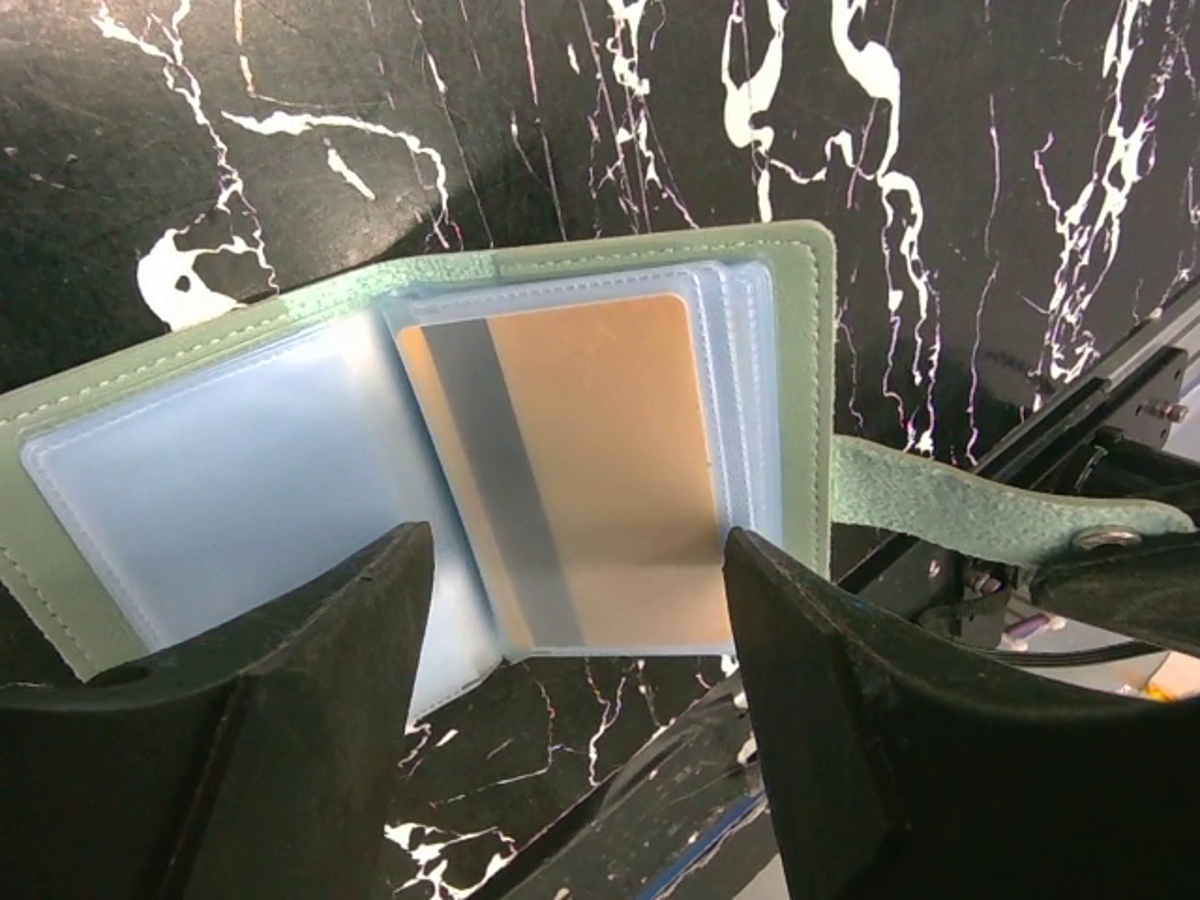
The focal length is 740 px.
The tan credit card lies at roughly 14.0 cm from the camera.
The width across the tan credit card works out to 5.5 cm.
